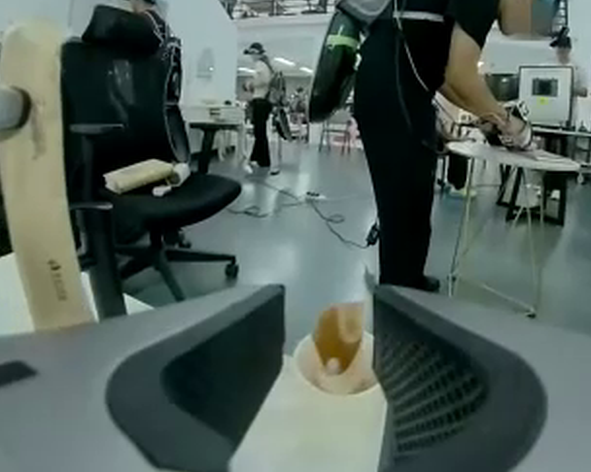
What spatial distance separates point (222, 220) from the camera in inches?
81.82

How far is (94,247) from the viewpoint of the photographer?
385 mm

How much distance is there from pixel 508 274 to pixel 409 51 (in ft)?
4.173

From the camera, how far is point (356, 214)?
2.228 m

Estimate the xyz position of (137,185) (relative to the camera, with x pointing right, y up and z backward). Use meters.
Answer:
(-0.619, 0.169, -1.081)

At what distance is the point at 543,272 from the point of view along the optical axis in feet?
4.366

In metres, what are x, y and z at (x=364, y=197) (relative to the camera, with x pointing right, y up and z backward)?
(0.620, 0.336, -2.592)

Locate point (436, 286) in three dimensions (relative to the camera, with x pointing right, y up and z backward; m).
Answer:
(0.638, -0.258, -1.299)

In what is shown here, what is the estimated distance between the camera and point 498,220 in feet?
6.507

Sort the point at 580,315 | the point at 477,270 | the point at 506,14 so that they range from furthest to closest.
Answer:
the point at 477,270
the point at 580,315
the point at 506,14

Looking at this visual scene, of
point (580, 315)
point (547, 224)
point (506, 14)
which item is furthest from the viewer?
point (547, 224)

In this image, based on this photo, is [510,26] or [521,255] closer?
[510,26]

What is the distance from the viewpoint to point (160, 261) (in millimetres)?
1262

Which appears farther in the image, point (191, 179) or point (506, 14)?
point (191, 179)

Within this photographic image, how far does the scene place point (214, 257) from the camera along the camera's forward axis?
1425 mm

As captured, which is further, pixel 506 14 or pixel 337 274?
pixel 337 274

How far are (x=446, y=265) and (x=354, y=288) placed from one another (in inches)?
21.33

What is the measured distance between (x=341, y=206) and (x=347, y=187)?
58.0 cm

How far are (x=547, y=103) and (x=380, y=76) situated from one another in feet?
5.895

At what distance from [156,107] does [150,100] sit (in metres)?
0.052

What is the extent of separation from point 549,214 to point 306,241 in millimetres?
2018

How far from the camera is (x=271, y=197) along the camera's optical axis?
100.90 inches

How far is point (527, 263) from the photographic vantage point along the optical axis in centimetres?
143.1
